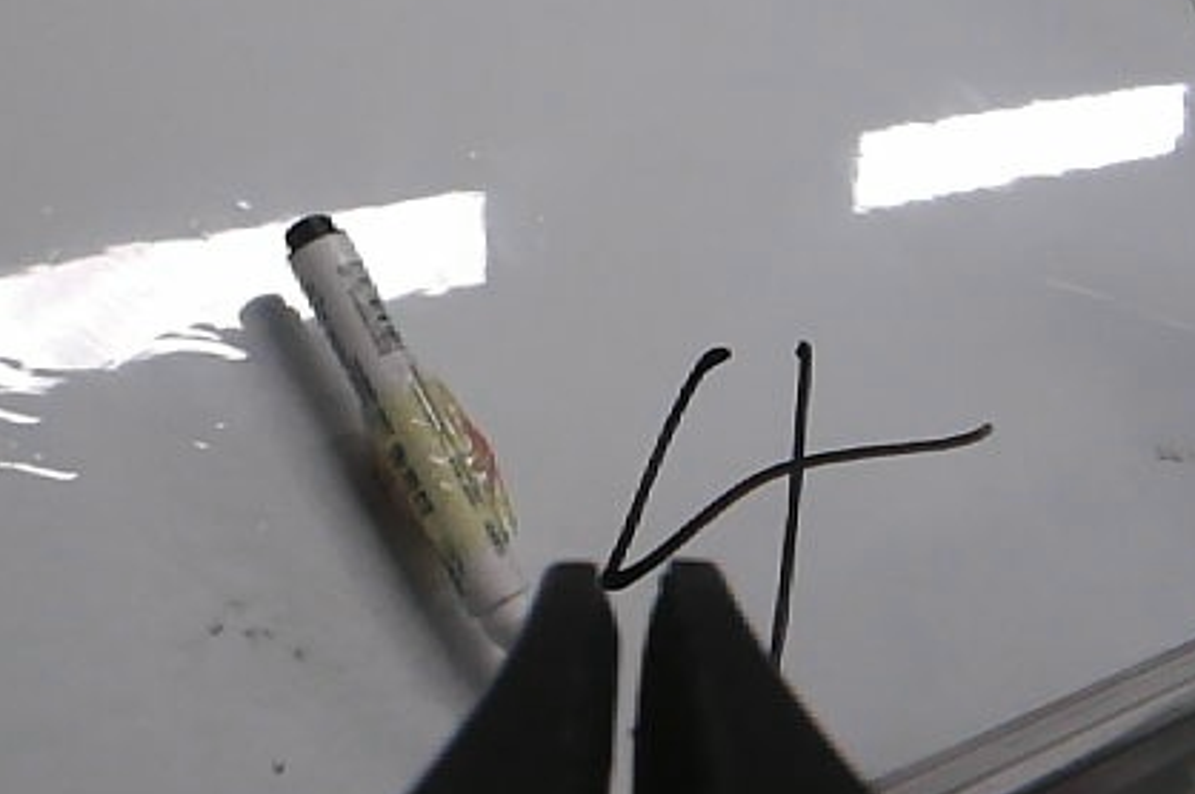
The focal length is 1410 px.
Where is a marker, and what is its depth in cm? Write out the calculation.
Location: (441, 469)
Endpoints: (378, 448), (456, 400)
Size in pixels = √((456 − 378)² + (448 − 400)²) = 92 px
Real size ≈ 2.2 cm
Depth = focal length × real size / size in pixels = 1410 × 2.2 / 92 = 33.7 cm
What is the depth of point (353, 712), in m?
0.32
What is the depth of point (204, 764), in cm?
30.3
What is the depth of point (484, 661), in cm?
34.4
